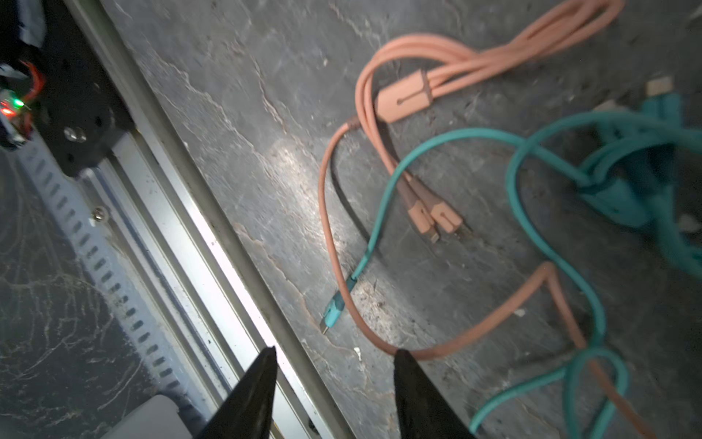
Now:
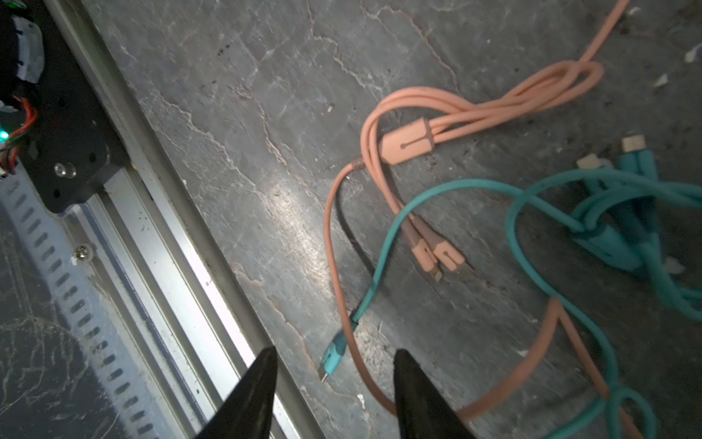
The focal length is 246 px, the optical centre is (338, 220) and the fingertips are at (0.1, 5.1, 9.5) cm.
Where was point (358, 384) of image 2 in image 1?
[355, 338]
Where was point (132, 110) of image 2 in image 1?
[132, 72]
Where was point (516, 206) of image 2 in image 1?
[517, 157]
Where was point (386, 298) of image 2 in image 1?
[381, 259]
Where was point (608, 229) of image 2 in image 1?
[619, 182]
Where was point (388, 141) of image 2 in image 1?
[383, 96]
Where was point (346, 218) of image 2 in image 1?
[342, 178]
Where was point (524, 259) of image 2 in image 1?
[524, 217]
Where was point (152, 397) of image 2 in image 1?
[170, 345]
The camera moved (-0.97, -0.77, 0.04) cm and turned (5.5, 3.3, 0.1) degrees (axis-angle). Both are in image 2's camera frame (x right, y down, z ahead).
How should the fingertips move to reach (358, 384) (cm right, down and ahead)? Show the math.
Match in image 1: (355, 338)
Lens distortion: small
Corrected for the turn = (355, 338) rotated by (-5.5, -3.3, -0.1) degrees = (342, 368)
Parallax in x = 342 − 358 = -16 px
Pixels from centre = 342 − 338 = 4 px
Depth = (focal length × move right − pixels from centre × move ahead) / parallax = (246 × (-0.97) − 4 × 0.04) / (-16) = (-238.62 − 0.16) / (-16) = -238.78 / (-16) = 14.9 cm
Right of the camera ≈ 1.2 cm
Down from the camera ≈ 9.3 cm
From the fingertips = (right, down, depth) − fingertips = (1.2, 9.3, 14.9) − (0.1, 5.1, 9.5) = (1.1, 4.2, 5.4) cm
Is that point where the fingertips would close? no
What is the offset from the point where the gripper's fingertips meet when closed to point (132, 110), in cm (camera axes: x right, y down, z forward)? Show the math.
Match in image 1: (132, 72)
Lens distortion: small
Corrected for the turn = (132, 72) rotated by (-5.5, -3.3, -0.1) degrees = (118, 96)
Parallax in x = 118 − 132 = -14 px
Pixels from centre = 118 − 338 = -220 px
Depth = (focal length × move right − pixels from centre × move ahead) / parallax = (246 × (-0.97) − (-220) × 0.04) / (-14) = (-238.62 − (-8.8)) / (-14) = -229.82 / (-14) = 16.4 cm
Right of the camera ≈ -13.7 cm
Down from the camera ≈ -6.8 cm
From the fingertips = (right, down, depth) − fingertips = (-13.7, -6.8, 16.4) − (0.1, 5.1, 9.5) = (-13.8, -11.9, 6.9) cm
Is that point where the fingertips would close? no
